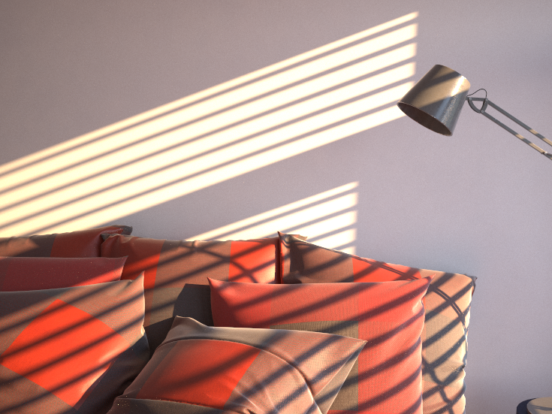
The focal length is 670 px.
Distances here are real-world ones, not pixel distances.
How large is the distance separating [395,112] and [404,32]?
297 mm

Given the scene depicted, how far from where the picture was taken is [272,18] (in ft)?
8.44

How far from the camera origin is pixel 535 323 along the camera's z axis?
257cm

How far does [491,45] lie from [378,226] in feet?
2.62

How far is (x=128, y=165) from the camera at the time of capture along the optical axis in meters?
2.68

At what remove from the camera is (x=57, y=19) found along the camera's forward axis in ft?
8.71

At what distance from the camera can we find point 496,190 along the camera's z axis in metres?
2.54

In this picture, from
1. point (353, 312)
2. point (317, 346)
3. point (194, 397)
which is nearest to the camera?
point (194, 397)

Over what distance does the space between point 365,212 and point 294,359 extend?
3.11ft

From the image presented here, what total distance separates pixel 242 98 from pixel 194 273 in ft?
2.39

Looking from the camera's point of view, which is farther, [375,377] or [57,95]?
[57,95]

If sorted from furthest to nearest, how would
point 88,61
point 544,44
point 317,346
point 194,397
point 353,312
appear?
point 88,61, point 544,44, point 353,312, point 317,346, point 194,397

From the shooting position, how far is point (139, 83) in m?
2.65

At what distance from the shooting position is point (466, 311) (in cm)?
237

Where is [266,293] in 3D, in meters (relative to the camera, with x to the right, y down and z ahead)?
(-0.03, 0.28, 2.14)

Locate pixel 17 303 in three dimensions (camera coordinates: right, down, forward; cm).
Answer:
(-79, 29, 203)

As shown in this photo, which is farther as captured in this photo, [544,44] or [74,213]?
[74,213]

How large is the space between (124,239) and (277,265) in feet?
1.91

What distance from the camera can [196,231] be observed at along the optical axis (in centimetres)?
267

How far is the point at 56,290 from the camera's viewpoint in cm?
213

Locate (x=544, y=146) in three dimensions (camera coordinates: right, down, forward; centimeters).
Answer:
(102, -23, 251)

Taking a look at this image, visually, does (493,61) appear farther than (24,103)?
No

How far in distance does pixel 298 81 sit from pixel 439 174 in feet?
2.14
